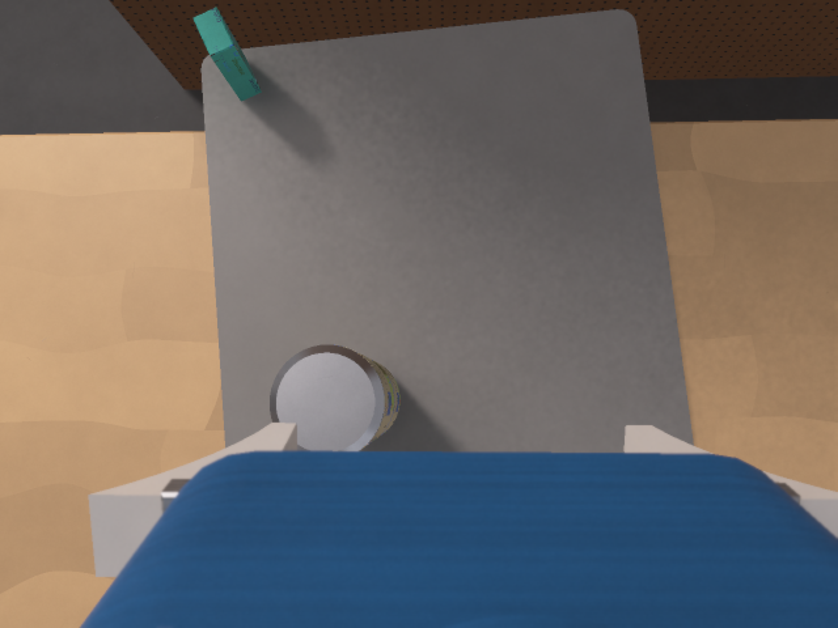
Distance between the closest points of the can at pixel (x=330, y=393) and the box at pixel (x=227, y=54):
18.8 cm
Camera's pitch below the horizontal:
83°
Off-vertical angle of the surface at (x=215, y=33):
90°
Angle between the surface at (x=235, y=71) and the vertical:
0°
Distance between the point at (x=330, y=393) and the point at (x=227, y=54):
22.4 cm
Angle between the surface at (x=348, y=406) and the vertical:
90°
